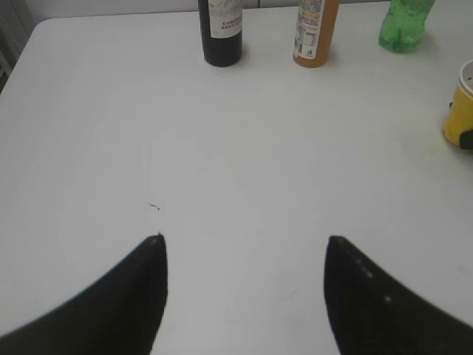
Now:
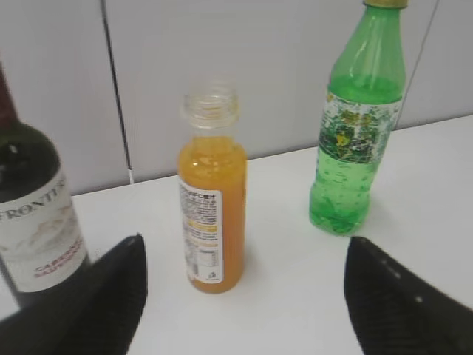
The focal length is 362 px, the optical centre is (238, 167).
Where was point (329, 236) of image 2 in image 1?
[389, 53]
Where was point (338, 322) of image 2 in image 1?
[378, 89]
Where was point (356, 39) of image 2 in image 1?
out of view
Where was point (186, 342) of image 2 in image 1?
[290, 82]
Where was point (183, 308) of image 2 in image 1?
[289, 69]
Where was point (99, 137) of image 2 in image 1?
out of view
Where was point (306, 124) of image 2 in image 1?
out of view
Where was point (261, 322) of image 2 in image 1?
[333, 81]
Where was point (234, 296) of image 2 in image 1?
[319, 70]
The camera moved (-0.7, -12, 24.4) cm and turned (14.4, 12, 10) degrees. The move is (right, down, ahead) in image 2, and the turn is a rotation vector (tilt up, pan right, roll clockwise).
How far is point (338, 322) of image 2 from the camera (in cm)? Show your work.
Match in image 1: (378, 89)
Lens distortion: small
Corrected for the turn = (378, 89) rotated by (-14.4, -12, -10) degrees = (287, 168)
Disparity in y = 168 − 322 = -154 px
Pixels from centre = 168 − 167 = 1 px
Depth = (focal length × move down − pixels from centre × move ahead) ÷ disparity = (362 × (-12) − 1 × 24.4) ÷ (-154) = (-4344 − 24.4) ÷ (-154) = -4368.4 ÷ (-154) = 28.4 cm
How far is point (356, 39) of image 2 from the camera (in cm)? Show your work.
Match in image 1: out of view, so can't triangulate
Depth by eye ≈ 28.1 cm
